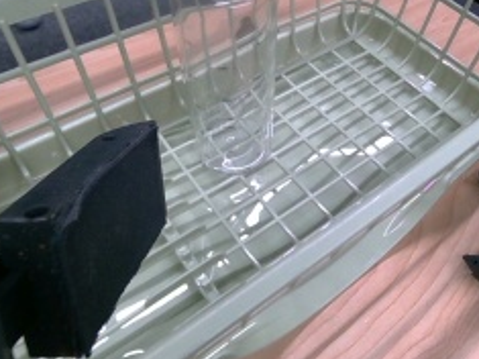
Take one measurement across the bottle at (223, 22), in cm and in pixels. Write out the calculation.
True size ≈ 5.3 cm
Opposite edges: (175, 24), (274, 21)
Size in the image = √((274 - 175)² + (24 - 21)²) = 99 px
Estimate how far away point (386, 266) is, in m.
0.32
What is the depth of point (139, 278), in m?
0.28
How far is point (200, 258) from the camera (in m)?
0.29
